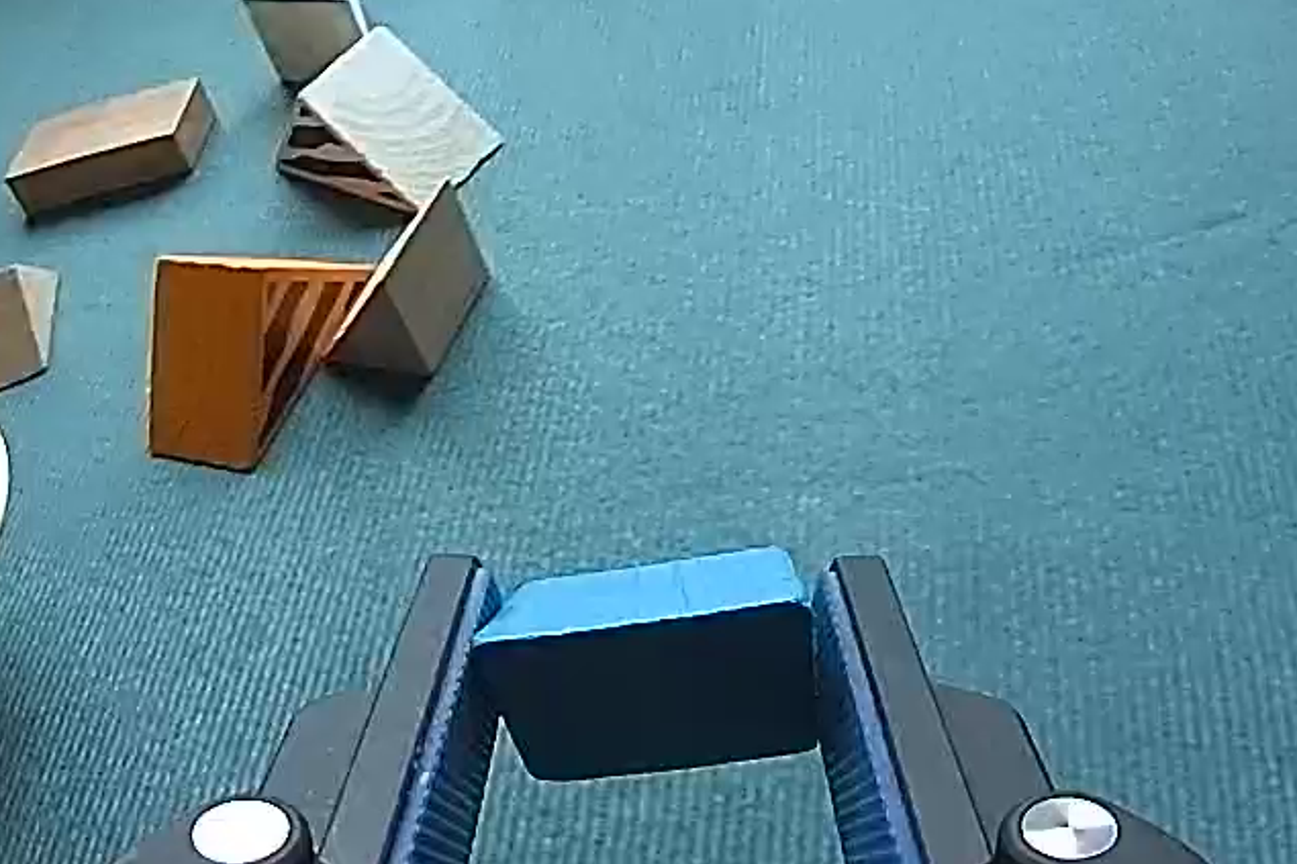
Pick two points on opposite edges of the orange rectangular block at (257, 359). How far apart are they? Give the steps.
True span ~ 4.1 cm
Opposite edges: (254, 467), (260, 261)
Span in pixels = sqrt((260 - 254)**2 + (467 - 261)**2) = 206 px
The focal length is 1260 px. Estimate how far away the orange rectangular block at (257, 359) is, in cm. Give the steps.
Depth = focal length * true span / span in pixels = 1260 * 4.1 / 206 = 25.1 cm
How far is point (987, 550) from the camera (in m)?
0.188
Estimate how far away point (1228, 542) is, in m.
0.178
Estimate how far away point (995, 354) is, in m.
0.218
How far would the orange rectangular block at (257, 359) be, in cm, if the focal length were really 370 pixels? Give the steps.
Depth = focal length * true span / span in pixels = 370 * 4.1 / 206 = 7.4 cm
